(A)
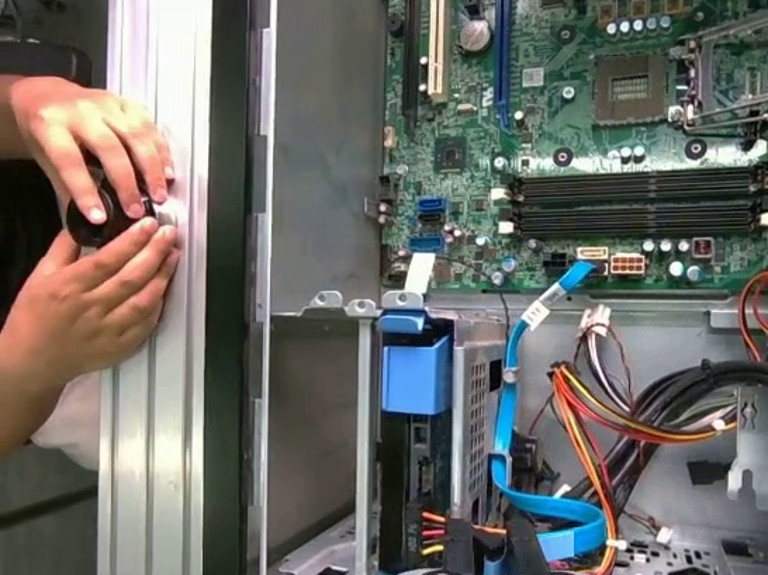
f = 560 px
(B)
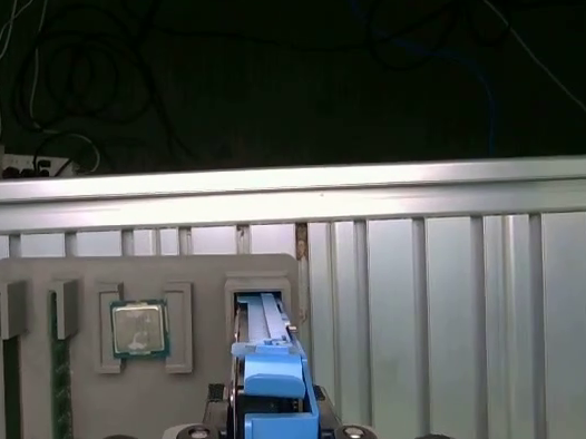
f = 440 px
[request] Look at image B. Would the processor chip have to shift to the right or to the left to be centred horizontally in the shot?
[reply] Right
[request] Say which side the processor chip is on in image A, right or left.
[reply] Right
